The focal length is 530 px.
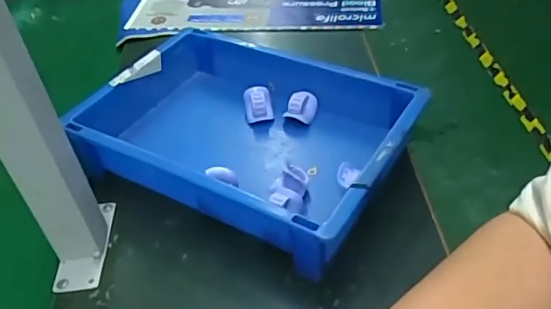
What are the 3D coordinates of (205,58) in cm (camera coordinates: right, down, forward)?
(-8.6, -11.8, 65.6)

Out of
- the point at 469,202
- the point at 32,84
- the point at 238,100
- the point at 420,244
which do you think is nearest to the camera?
the point at 32,84

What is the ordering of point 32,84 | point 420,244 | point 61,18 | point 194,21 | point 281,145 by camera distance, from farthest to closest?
point 61,18, point 194,21, point 281,145, point 420,244, point 32,84

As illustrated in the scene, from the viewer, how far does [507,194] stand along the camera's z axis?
156.3 centimetres

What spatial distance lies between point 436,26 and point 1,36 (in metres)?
2.201

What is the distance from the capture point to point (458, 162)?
1.626 m

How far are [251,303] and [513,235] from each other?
0.681 ft

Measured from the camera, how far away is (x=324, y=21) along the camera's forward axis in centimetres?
77.9

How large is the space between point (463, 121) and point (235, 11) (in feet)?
3.769

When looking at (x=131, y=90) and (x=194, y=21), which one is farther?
(x=194, y=21)

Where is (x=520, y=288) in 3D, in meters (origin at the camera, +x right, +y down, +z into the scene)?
(0.157, 0.086, 0.341)

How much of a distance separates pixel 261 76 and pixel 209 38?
0.082 meters

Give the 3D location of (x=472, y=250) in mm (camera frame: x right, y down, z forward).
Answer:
(141, 69, 381)

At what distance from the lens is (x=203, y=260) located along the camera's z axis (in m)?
0.466

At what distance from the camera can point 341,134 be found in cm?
56.4

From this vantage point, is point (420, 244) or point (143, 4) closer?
point (420, 244)

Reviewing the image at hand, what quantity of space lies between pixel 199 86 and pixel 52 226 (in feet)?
0.885

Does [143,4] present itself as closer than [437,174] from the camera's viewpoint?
Yes

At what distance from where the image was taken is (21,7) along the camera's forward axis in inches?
39.60

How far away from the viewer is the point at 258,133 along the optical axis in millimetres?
570

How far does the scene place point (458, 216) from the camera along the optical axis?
1428 millimetres

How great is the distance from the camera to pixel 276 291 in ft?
1.441

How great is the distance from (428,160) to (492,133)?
0.302 m
